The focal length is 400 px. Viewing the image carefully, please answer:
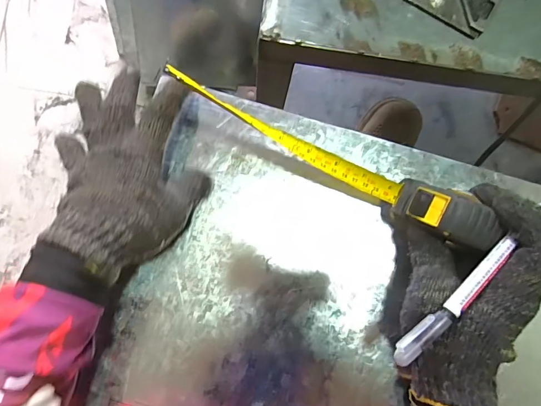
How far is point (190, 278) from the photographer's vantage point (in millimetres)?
353

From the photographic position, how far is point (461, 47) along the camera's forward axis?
382mm

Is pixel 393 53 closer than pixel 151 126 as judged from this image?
No

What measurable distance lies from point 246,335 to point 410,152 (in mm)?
220

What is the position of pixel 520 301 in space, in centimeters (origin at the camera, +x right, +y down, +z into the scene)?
(16.2, 6.4, 25.7)

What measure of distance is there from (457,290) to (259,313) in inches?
6.36

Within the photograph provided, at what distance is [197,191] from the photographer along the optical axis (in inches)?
13.41

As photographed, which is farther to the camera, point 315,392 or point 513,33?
point 513,33

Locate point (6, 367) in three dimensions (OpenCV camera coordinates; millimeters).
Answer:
(-159, 99, 238)

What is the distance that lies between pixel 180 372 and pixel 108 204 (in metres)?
0.160

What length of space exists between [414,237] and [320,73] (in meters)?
0.555

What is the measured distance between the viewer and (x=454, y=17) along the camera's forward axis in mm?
379

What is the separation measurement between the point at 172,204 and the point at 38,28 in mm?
857

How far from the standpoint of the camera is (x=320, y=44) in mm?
376

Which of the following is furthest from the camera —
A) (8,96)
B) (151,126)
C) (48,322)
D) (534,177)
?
(8,96)

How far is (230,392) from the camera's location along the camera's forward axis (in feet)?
1.101

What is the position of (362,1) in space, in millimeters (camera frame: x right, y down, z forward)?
(90, -195, 384)

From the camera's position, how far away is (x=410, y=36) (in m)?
0.381

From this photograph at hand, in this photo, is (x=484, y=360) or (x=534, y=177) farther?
(x=534, y=177)

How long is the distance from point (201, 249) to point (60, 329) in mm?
132

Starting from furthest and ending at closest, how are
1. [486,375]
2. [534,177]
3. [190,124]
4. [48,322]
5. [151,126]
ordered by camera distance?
1. [534,177]
2. [190,124]
3. [151,126]
4. [486,375]
5. [48,322]

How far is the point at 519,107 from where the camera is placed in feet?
2.526

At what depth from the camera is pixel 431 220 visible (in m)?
0.287
